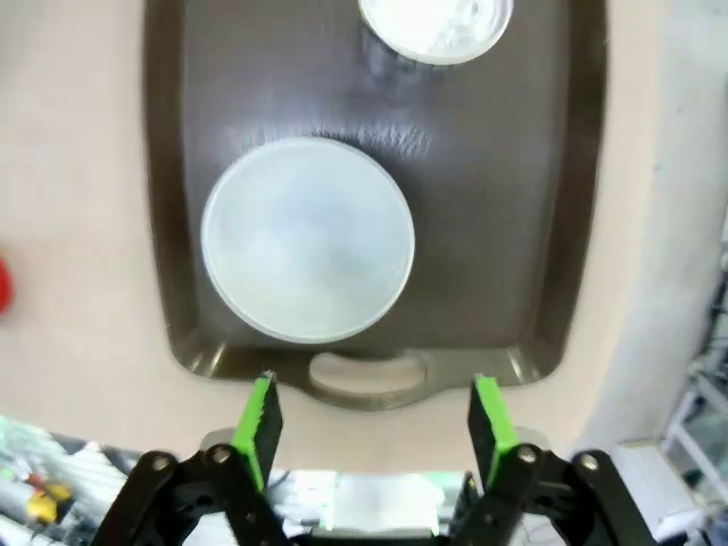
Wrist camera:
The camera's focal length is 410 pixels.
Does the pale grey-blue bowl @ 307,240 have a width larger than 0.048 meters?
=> yep
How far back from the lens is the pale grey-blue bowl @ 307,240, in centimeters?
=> I'd say 27 centimeters.
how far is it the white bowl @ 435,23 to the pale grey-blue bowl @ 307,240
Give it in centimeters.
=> Straight line: 16 centimeters.
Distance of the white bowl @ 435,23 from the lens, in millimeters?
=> Estimated at 213 millimeters.
